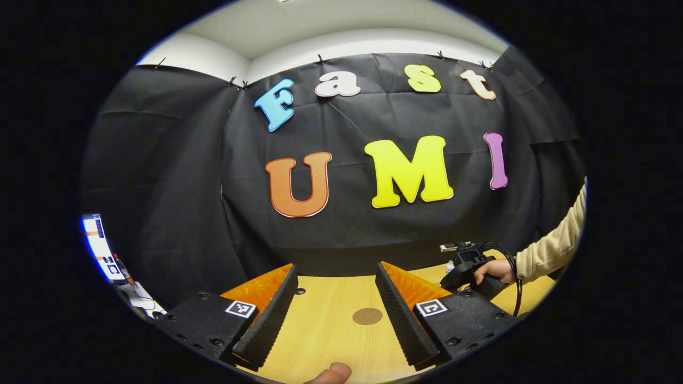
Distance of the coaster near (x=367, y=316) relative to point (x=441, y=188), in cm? About 61.6 cm
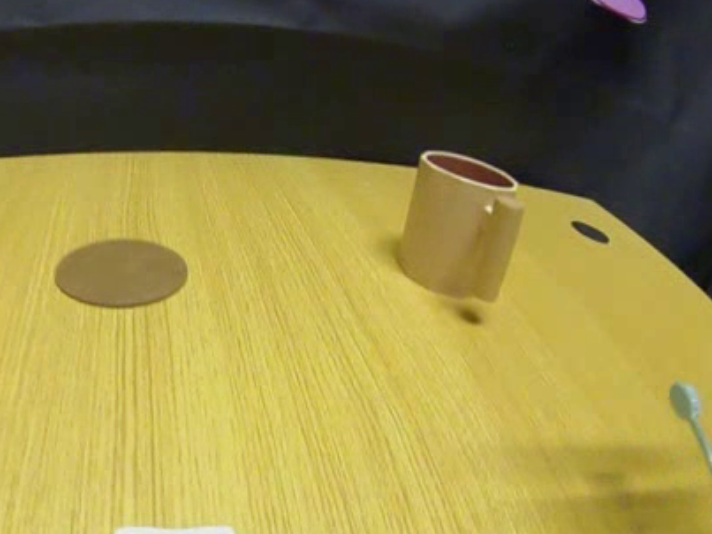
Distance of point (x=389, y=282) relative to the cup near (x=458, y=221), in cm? About 6.6 cm
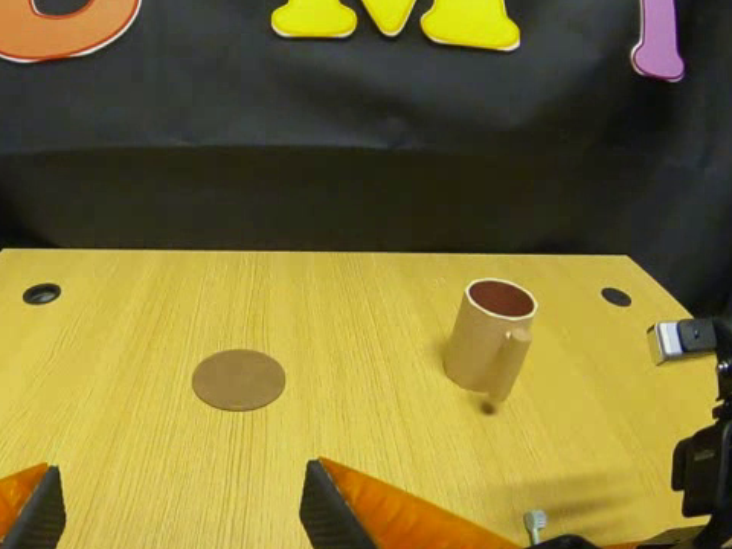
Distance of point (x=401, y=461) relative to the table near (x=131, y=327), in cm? About 29.7 cm
